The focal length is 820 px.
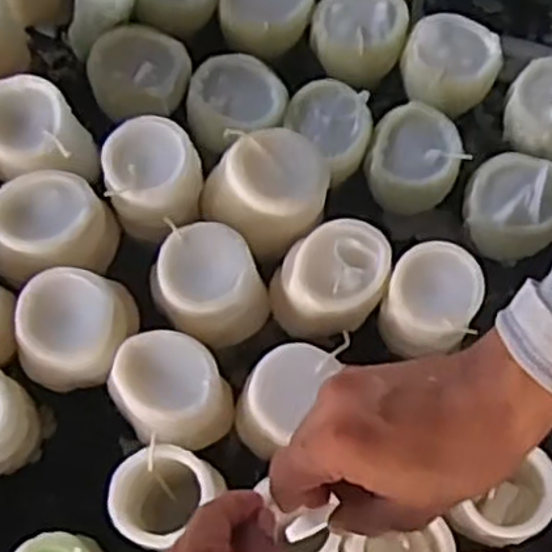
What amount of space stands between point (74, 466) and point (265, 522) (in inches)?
8.63

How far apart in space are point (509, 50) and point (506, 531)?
391 mm

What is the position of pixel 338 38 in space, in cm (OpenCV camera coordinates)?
(4.7, -17.5, 61.7)

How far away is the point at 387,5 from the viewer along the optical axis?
0.62 m

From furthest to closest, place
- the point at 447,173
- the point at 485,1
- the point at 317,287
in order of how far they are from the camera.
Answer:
the point at 485,1, the point at 447,173, the point at 317,287

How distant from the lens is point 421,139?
0.59 metres

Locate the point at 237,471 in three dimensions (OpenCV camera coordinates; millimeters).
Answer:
(-27, 138, 574)

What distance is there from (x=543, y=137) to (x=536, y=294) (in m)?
0.26

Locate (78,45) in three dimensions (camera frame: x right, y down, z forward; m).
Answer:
(-0.155, -0.181, 0.658)

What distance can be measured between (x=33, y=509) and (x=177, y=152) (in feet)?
0.89

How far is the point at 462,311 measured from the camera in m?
0.50

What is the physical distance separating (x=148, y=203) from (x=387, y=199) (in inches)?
7.01

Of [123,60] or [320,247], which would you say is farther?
[123,60]

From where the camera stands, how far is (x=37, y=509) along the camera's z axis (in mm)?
583

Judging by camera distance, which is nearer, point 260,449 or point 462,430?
point 462,430

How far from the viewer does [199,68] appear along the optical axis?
612mm

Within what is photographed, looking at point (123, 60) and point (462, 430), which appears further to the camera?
point (123, 60)

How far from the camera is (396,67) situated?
0.64m

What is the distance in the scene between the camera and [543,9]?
0.68 m

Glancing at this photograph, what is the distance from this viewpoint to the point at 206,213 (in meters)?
0.58

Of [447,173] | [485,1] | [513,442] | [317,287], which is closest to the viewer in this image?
[513,442]

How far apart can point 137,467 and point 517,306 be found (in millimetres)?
241

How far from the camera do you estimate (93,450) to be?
60.7 centimetres
